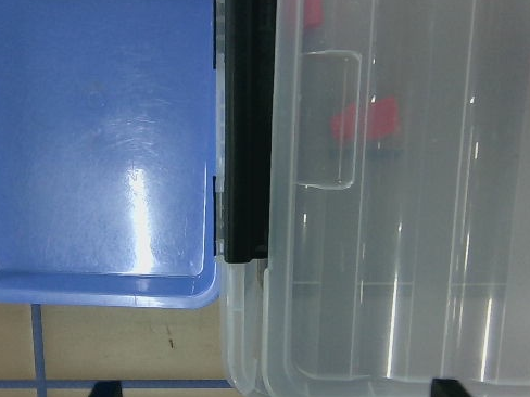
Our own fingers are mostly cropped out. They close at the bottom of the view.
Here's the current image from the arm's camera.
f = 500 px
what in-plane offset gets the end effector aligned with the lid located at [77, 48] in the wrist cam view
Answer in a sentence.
Go 166 mm to the left and 172 mm up.
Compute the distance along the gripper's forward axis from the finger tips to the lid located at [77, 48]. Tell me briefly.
333 mm ahead.
